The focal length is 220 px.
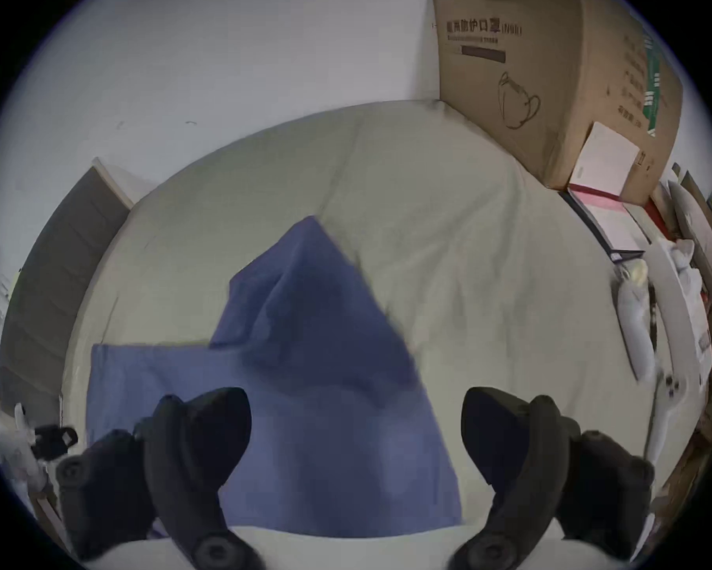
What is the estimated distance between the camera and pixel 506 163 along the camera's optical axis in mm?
318

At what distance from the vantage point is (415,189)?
296 mm

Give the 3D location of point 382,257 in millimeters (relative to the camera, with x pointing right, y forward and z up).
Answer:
(29, 241, 30)

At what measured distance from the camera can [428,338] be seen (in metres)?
0.19

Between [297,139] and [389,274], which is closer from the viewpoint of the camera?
[389,274]

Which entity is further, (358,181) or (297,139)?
(297,139)

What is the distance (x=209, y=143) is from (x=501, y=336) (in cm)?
105.1

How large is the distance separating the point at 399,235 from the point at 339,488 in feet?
0.86

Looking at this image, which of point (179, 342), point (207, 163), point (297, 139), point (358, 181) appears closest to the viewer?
point (179, 342)

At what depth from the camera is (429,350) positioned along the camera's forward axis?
0.597ft

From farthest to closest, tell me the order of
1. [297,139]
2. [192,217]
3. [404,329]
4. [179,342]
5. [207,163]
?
[207,163]
[297,139]
[192,217]
[179,342]
[404,329]

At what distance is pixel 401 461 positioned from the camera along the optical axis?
13.7cm

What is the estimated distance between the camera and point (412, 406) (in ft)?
0.52

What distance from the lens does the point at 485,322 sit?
0.18 m

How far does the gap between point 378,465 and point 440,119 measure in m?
0.69

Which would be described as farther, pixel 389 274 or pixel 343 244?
pixel 343 244

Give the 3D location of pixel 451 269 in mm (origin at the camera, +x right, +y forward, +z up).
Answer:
(100, 220, 17)

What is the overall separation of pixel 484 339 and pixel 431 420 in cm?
8.6

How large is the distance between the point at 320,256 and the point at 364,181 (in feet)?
0.53

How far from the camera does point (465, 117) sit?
1.513ft

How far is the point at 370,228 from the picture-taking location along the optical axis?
26.7 centimetres

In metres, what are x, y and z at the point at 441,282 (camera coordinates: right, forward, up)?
(0.086, 0.214, 0.003)

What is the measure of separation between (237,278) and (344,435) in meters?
0.22
